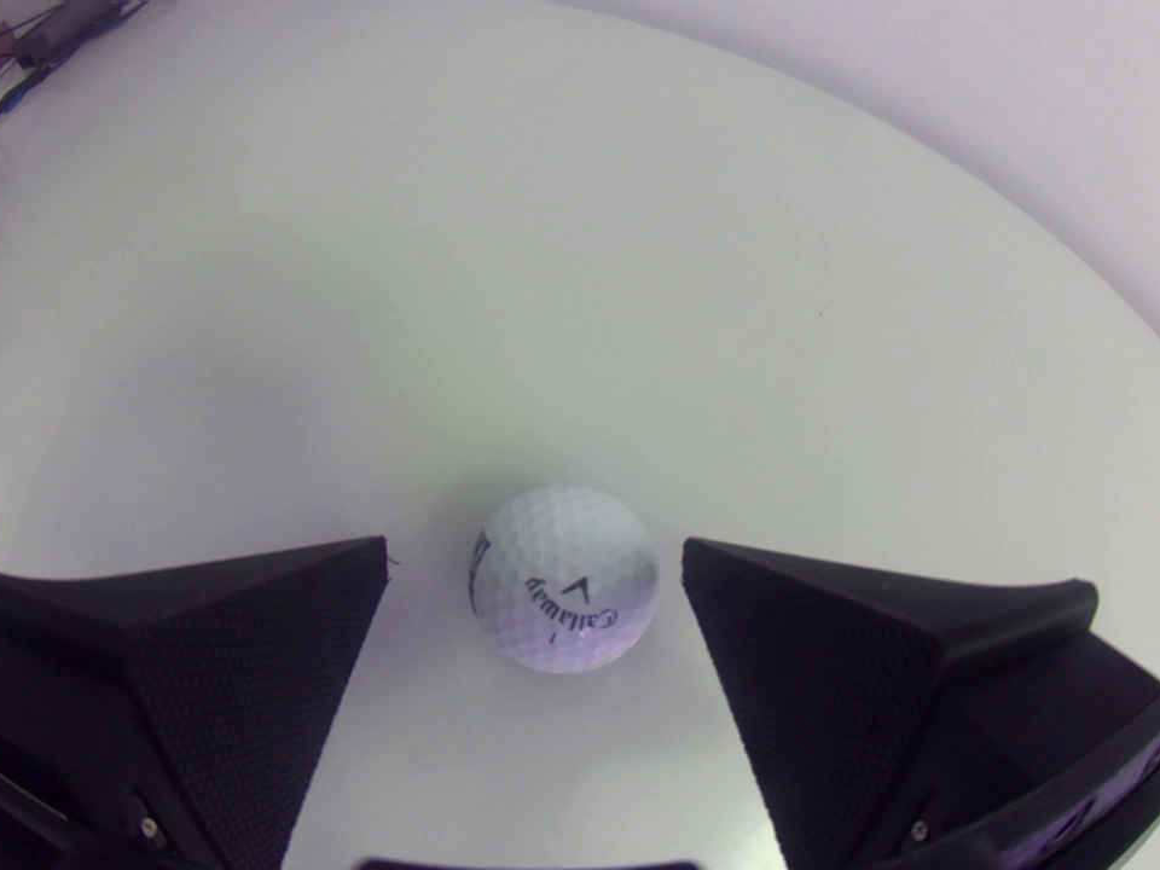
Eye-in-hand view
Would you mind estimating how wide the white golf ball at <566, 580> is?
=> approximately 3.8 cm
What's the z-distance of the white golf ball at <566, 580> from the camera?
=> approximately 9.8 cm
